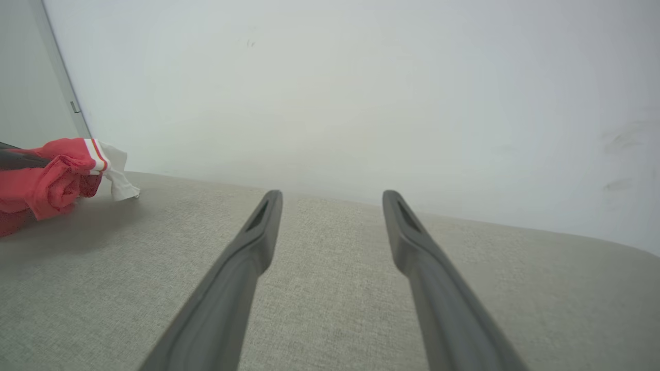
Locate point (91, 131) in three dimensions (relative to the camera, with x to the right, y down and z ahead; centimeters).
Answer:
(-76.5, -16.9, 77.8)

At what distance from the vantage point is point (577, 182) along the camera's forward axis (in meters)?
0.46

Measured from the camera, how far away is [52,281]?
238 millimetres

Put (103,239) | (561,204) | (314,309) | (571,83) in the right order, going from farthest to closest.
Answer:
1. (561,204)
2. (571,83)
3. (103,239)
4. (314,309)

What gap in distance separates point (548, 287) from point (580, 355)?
7.5 cm

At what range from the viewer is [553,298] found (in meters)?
0.23

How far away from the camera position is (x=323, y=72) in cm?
51.4

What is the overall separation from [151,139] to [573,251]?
95.0 cm

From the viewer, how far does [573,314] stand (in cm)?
21.7

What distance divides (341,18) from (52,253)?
55.7 cm

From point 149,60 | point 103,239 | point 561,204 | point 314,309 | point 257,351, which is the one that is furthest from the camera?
point 149,60

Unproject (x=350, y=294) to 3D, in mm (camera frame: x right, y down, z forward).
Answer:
(21, 104, 234)

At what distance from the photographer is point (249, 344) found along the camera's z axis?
0.624 ft

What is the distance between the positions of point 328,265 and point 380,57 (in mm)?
399

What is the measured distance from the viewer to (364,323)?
8.18 inches

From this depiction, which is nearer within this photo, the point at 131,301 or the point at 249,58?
the point at 131,301

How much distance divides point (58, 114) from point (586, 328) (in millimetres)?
1178

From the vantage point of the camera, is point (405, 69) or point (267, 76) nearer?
point (405, 69)

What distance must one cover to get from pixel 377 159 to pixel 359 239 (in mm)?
283

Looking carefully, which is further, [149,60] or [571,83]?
[149,60]

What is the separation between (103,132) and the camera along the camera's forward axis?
76.4 centimetres

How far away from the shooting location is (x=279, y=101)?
0.56 metres

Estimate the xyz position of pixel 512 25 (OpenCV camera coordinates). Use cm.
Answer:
(30.4, -26.2, 39.9)
